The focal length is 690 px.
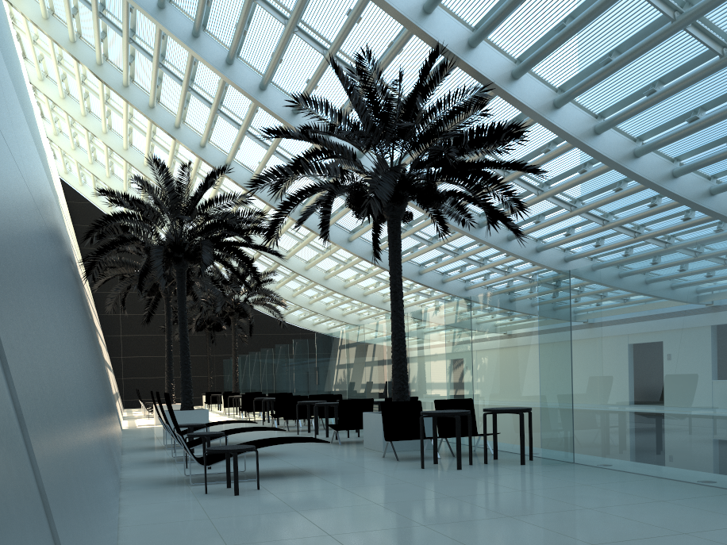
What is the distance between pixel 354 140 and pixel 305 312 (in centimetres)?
2689

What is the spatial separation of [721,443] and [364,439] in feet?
21.3

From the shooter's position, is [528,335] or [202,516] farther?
[528,335]

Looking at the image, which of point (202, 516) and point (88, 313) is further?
point (88, 313)

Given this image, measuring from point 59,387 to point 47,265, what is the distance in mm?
2628

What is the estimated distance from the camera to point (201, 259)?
15.2m

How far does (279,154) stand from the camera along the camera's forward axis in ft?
70.0

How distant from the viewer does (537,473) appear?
834 centimetres

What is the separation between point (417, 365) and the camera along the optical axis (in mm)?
14350

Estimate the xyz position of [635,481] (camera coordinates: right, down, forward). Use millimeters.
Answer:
(3050, 2325, 7524)

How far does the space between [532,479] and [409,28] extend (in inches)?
326

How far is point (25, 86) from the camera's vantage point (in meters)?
18.0

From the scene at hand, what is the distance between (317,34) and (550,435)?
33.4 ft

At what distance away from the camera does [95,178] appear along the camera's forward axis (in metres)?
37.0

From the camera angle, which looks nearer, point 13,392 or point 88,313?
point 13,392

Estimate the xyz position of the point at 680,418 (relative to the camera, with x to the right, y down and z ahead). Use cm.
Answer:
(351, 160, 756)

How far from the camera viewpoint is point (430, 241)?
73.6ft

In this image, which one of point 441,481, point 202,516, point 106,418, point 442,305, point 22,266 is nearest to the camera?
point 22,266

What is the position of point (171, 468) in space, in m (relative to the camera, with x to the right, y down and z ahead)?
(-2.88, 2.90, 9.96)

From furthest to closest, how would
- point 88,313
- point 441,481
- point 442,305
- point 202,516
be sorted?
point 88,313 → point 442,305 → point 441,481 → point 202,516

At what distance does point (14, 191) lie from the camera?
5.13 meters

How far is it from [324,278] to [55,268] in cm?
2303

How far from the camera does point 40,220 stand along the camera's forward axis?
754cm
